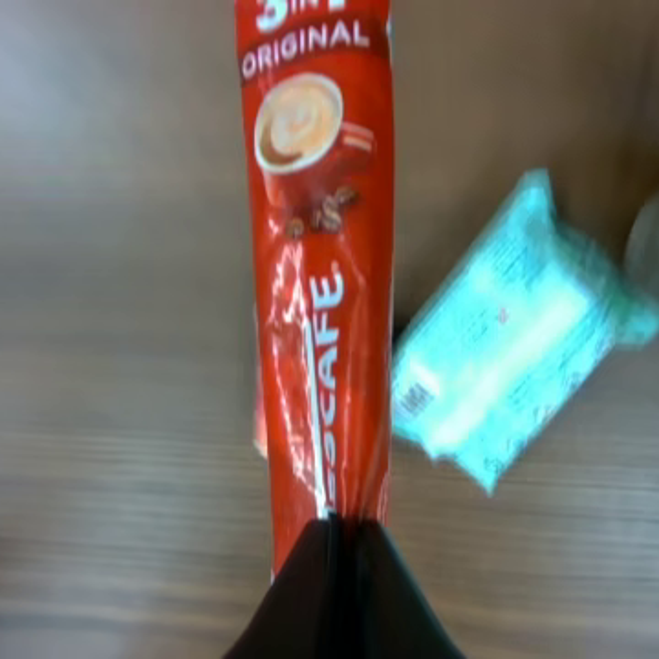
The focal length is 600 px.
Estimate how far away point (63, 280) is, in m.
0.294
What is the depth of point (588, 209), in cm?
26.1
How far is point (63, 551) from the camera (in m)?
0.349
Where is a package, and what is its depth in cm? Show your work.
Pixel: (511, 335)
Opposite edges: (400, 435), (595, 249)
Size in the image = sqrt((595 - 400)^2 + (435 - 249)^2) = 269 px
Physical size ≈ 12.0 cm
Depth = focal length * physical size / size in the image = 600 * 12.0 / 269 = 26.8 cm
